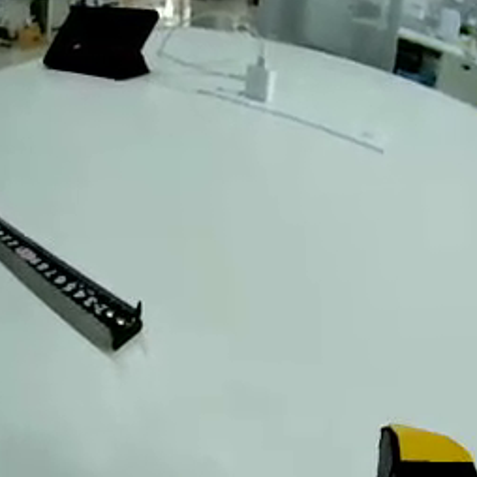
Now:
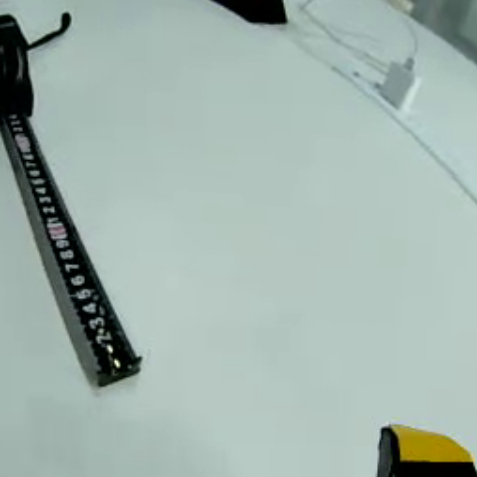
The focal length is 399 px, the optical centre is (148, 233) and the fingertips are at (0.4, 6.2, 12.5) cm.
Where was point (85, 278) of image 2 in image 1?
[66, 276]
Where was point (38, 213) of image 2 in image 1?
[5, 248]
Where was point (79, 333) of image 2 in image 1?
[78, 313]
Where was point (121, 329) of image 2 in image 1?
[113, 296]
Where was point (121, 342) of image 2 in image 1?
[117, 305]
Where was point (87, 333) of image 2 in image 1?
[86, 309]
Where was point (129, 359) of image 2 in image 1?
[130, 313]
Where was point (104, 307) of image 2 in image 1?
[91, 288]
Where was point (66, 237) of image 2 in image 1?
[36, 256]
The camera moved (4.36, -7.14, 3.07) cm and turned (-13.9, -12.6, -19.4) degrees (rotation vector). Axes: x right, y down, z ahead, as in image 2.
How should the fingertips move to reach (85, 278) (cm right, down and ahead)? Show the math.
In image 1: (66, 276)
Lens distortion: small
Corrected for the turn = (66, 276) rotated by (13.9, 12.6, 19.4) degrees = (160, 166)
Parallax in y = 166 - 278 = -112 px
Pixels from centre = 166 - 233 = -67 px
Depth = (focal length * move down - pixels from centre * move ahead) / parallax = (399 * (-7.14) - (-67) * 3.07) / (-112) = (-2848.86 - (-205.69)) / (-112) = -2643.17 / (-112) = 23.6 cm
Right of the camera = (x - centre x) * depth / focal length = (85 - 148) * 23.6 / 399 = -3.7 cm
Down from the camera = (y - centre y) * depth / focal length = (278 - 233) * 23.6 / 399 = 2.7 cm
From the fingertips = (right, down, depth) - fingertips = (-3.7, 2.7, 23.6) - (0.4, 6.2, 12.5) = (-4.1, -3.5, 11.1) cm
Between the fingers? no
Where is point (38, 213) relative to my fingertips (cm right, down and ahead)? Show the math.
In image 1: (5, 248)
Lens distortion: small
Corrected for the turn = (5, 248) rotated by (13.9, 12.6, 19.4) degrees = (113, 120)
Parallax in y = 120 - 213 = -93 px
Pixels from centre = 120 - 233 = -113 px
Depth = (focal length * move down - pixels from centre * move ahead) / parallax = (399 * (-7.14) - (-113) * 3.07) / (-93) = (-2848.86 - (-346.91)) / (-93) = -2501.95 / (-93) = 26.9 cm
Right of the camera ≈ -7.7 cm
Down from the camera ≈ -1.4 cm
From the fingertips = (right, down, depth) - fingertips = (-7.7, -1.4, 26.9) - (0.4, 6.2, 12.5) = (-8.1, -7.6, 14.4) cm
Between the fingers? no
